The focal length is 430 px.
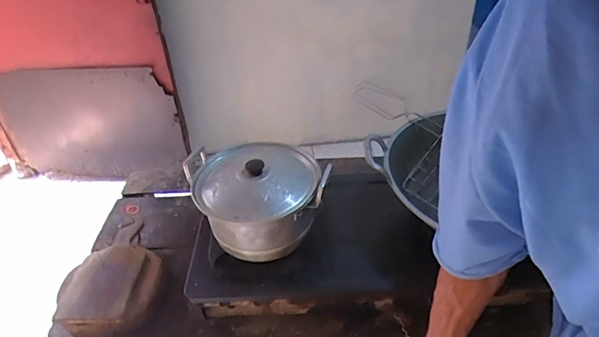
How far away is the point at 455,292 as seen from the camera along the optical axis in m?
0.477

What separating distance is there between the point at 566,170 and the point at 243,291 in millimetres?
613

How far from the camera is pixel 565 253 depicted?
0.947ft

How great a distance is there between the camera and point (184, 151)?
244.9 centimetres

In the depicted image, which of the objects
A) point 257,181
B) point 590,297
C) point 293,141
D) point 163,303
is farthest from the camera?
point 293,141

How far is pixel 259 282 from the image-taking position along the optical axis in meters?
0.771

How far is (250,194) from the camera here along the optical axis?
2.297 feet

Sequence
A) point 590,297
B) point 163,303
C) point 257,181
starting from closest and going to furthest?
point 590,297, point 257,181, point 163,303

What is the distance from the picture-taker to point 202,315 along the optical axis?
0.852 metres

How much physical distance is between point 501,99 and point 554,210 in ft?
0.258

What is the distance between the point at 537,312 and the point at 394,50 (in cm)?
112.6

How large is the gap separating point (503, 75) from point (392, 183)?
486 mm

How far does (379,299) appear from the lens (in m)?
0.788

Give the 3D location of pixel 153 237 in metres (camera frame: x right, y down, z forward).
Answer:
(-0.345, 0.163, 1.016)

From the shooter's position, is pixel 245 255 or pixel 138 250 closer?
pixel 245 255

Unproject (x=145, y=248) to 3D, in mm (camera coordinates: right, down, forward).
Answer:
(-352, 183, 986)

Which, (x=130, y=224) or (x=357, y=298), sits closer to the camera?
(x=357, y=298)

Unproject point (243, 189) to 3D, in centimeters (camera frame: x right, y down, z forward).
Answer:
(-9.1, 3.5, 70.6)

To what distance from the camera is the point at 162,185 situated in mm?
1194

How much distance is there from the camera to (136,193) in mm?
1178

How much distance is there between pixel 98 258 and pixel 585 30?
958 mm

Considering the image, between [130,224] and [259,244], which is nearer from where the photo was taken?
[259,244]

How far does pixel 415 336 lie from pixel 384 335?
0.189 ft
